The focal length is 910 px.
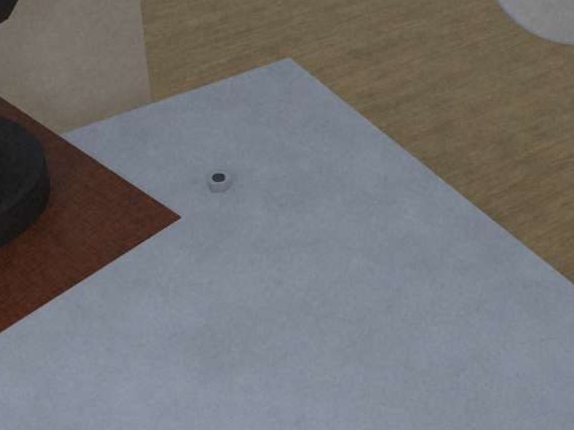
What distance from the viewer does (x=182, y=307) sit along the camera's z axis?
0.592 m

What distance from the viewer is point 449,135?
6.324 feet

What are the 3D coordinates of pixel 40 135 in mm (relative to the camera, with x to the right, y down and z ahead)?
(-199, -65, 736)

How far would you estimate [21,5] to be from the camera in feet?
3.437

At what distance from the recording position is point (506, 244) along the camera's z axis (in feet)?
2.101

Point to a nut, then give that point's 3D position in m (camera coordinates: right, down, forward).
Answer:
(218,182), at (-0.051, -0.024, 0.679)

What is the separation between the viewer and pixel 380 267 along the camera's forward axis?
62.2 centimetres

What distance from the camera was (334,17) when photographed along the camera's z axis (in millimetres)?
2315

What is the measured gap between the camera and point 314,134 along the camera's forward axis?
2.431 ft

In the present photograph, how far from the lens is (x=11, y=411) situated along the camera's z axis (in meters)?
0.527
